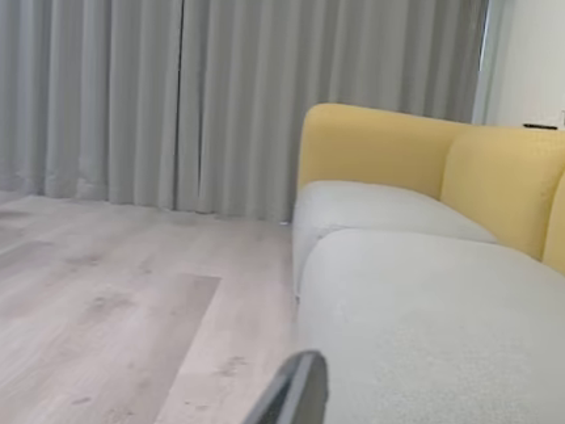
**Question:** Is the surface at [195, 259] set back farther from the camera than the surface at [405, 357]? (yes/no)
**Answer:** Yes

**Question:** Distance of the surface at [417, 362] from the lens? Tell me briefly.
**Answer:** 2.2 feet.

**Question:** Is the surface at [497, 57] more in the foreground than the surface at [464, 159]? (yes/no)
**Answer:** No

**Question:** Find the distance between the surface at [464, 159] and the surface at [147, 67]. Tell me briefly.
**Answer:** It's about 6.0 feet.

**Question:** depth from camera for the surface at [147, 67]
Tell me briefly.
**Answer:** Somewhere near 11.9 feet.

